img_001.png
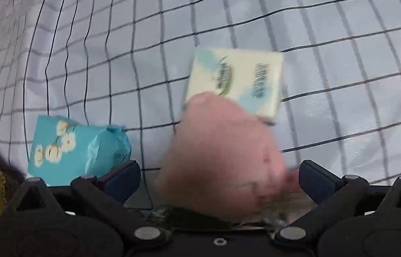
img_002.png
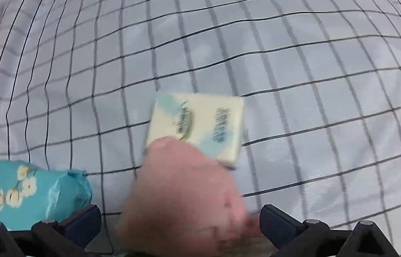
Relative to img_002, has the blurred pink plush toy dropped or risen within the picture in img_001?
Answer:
Risen
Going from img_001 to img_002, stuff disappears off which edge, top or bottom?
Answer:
Bottom
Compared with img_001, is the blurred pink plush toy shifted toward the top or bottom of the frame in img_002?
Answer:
Bottom
